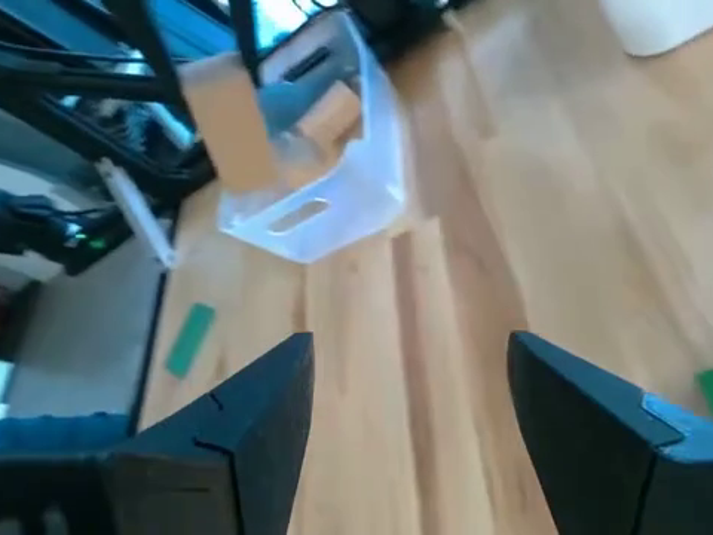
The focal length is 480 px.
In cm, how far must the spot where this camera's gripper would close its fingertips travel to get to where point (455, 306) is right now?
21.7

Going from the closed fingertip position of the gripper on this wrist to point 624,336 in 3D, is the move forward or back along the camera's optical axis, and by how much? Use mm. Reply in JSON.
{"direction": "forward", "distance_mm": 138}

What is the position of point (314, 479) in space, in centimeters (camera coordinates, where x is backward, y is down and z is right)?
(-33.2, 14.6, -2.9)

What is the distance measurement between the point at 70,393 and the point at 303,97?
103.65 inches

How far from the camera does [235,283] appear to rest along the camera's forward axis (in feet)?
1.628

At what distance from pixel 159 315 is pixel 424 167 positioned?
362mm

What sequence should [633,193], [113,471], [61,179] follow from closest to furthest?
[113,471] → [633,193] → [61,179]

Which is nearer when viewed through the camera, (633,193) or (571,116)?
(633,193)

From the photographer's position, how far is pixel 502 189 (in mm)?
335

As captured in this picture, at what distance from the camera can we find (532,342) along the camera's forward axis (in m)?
0.098

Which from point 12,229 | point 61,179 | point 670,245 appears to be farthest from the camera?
point 61,179

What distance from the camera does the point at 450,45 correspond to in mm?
442

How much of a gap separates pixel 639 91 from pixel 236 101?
0.250 metres

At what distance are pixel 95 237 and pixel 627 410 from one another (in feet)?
2.722

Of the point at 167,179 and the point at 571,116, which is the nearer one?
the point at 571,116

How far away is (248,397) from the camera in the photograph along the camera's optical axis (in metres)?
0.074

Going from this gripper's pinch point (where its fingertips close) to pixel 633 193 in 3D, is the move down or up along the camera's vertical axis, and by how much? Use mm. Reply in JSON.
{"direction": "up", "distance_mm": 62}

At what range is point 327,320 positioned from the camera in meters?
0.390

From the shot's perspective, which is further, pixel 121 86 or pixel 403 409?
pixel 121 86

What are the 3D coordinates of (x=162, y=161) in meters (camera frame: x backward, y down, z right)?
(-0.641, -0.140, -0.255)

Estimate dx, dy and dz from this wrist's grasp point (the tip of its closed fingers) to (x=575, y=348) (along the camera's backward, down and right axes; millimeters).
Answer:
(-151, 26, 106)

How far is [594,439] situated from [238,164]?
0.724ft

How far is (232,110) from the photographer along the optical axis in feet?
0.767

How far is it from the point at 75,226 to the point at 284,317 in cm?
50.9

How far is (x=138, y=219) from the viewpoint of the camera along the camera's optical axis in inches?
23.62

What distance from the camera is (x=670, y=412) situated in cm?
6.7

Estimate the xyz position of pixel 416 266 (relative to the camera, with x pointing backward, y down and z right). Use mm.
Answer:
(-355, -1, 45)
